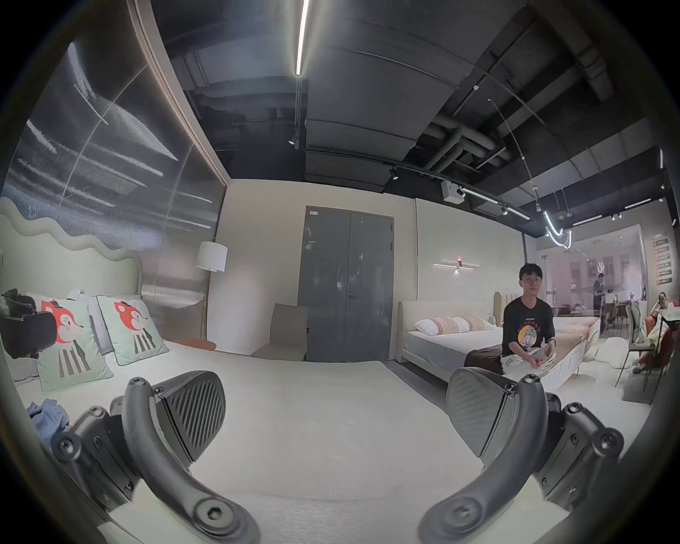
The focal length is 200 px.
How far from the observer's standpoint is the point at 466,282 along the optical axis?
3315 millimetres

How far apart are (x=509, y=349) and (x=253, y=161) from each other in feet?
13.709

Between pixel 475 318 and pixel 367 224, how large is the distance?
2.355 metres

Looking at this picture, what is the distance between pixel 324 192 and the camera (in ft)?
10.117

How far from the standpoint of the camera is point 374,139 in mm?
2035

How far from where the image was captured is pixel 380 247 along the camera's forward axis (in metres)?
3.125

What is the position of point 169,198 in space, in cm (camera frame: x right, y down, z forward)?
(-173.1, -75.6, 147.4)

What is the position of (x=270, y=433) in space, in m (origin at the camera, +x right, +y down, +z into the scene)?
(-0.213, 0.495, 0.468)

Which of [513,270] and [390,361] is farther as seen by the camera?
[513,270]

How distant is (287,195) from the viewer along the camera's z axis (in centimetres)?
297.5

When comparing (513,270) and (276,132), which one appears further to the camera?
(513,270)

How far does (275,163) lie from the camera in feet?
9.912

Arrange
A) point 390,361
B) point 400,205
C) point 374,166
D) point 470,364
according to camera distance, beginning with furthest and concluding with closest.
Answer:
point 400,205
point 390,361
point 374,166
point 470,364

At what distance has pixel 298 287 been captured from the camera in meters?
2.843

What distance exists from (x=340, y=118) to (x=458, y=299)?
3.369 meters

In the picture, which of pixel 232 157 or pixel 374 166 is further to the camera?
pixel 232 157

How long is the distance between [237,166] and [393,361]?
4164mm

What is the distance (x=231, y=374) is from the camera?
34.02 inches

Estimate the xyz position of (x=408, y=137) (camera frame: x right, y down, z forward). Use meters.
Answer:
(0.804, -1.583, 1.920)

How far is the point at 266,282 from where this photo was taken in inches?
108.76

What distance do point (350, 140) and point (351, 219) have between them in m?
1.263

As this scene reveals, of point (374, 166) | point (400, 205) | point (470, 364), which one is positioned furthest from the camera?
point (400, 205)

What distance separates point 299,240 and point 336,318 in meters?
1.265
